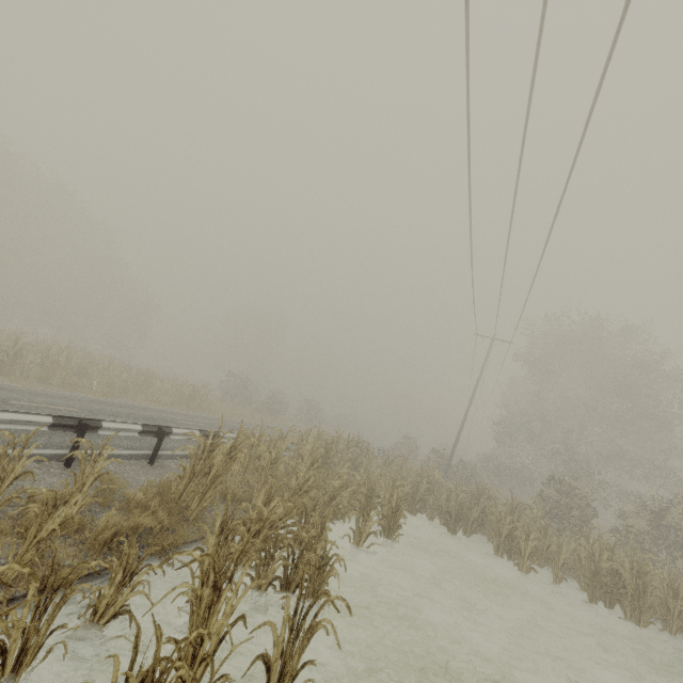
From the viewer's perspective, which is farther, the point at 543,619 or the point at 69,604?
the point at 543,619

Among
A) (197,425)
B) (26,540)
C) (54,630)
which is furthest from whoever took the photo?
(197,425)

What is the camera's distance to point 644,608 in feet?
29.1

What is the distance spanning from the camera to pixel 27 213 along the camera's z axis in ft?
113

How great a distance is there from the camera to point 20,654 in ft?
9.45

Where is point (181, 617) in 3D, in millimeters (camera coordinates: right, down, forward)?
(-2274, 3932, 4867)

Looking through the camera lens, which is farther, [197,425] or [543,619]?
[197,425]

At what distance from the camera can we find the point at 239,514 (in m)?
7.48

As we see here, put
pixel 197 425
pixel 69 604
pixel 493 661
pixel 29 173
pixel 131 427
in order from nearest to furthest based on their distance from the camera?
pixel 69 604 < pixel 493 661 < pixel 131 427 < pixel 197 425 < pixel 29 173

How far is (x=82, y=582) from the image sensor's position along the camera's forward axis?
4164mm

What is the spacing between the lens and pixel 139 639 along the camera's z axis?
253cm

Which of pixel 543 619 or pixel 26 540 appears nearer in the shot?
pixel 26 540

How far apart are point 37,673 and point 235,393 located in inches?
1321

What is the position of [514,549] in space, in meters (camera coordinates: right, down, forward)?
(5.47, 6.55, 10.78)

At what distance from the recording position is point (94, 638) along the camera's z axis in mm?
3674

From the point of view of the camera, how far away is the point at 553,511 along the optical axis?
54.4 feet

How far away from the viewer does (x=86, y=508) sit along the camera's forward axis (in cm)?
545

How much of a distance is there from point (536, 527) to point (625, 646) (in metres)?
3.98

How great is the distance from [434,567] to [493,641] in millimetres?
3013

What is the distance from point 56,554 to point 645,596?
1291 cm

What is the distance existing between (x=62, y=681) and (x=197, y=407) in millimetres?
21618
